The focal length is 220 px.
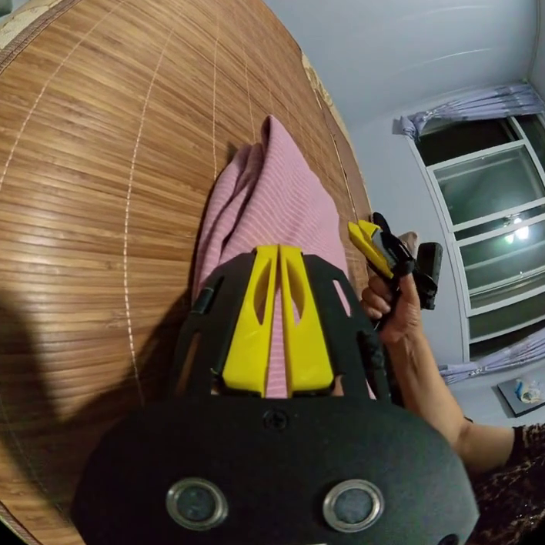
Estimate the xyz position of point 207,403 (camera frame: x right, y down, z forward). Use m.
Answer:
(-0.018, 0.036, 0.053)

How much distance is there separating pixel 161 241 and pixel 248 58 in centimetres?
38.8

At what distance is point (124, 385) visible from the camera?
8.5 centimetres

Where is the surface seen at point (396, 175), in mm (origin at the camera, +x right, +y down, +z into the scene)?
(1343, -1009, 1957)

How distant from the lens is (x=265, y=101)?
0.932 feet

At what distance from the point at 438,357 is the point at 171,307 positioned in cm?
239.2

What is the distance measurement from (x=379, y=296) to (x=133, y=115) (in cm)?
35.3

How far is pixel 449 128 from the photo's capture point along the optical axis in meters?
1.686

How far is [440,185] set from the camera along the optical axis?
71.29 inches

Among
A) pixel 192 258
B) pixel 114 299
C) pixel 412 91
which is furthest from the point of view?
pixel 412 91

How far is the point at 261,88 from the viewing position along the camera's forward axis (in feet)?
0.927

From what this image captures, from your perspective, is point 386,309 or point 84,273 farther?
point 386,309

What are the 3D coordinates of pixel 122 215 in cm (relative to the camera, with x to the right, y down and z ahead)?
(-8.1, -2.9, 9.8)

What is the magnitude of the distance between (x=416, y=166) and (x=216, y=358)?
263.1 centimetres

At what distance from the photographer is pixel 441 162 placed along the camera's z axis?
5.725 feet

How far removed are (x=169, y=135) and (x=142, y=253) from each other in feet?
0.301

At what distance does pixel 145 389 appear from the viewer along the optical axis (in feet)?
0.306

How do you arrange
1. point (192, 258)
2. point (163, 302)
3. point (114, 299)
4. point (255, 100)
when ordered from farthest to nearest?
point (255, 100) > point (192, 258) > point (163, 302) > point (114, 299)

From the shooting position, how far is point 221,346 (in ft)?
0.236

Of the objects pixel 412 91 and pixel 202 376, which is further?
pixel 412 91

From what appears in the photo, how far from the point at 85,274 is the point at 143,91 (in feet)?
0.444

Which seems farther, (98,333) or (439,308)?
(439,308)

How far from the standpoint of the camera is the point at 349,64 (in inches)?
51.65
